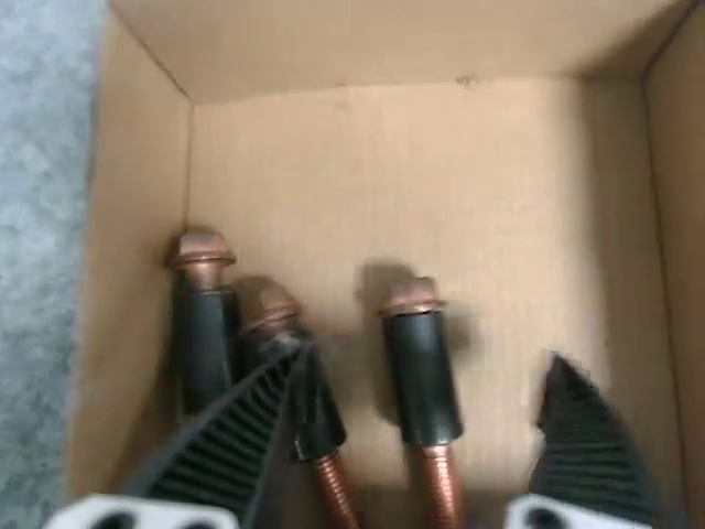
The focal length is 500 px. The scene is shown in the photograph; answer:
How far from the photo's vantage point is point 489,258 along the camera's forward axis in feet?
0.509

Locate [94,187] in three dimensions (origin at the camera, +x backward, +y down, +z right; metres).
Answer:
(-0.119, -0.018, -0.065)

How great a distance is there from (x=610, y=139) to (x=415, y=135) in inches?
2.41

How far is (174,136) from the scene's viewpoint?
0.157 m

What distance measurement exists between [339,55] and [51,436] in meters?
0.149

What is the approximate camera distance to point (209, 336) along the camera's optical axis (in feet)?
0.466

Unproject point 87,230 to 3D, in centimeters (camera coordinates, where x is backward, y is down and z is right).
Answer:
(-11.8, -0.8, -6.5)

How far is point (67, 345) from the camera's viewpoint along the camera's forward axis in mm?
164

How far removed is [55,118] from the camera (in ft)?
0.587

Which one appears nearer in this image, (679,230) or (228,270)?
(679,230)

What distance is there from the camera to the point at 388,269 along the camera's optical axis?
157 mm

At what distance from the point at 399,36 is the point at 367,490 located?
0.130 metres

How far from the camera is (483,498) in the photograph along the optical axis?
14.2 cm

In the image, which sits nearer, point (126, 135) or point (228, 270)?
point (126, 135)

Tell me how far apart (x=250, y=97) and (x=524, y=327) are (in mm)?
117

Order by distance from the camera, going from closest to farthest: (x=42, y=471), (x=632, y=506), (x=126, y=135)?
1. (x=632, y=506)
2. (x=126, y=135)
3. (x=42, y=471)

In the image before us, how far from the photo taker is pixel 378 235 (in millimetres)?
159

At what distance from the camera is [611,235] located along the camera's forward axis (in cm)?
15.3

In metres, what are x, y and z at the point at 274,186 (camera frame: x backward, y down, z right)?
(-0.165, -0.026, -0.030)

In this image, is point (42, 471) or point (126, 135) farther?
point (42, 471)

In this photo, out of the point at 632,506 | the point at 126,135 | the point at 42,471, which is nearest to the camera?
the point at 632,506

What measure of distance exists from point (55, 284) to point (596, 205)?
0.178 m

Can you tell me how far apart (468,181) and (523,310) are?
0.145 ft
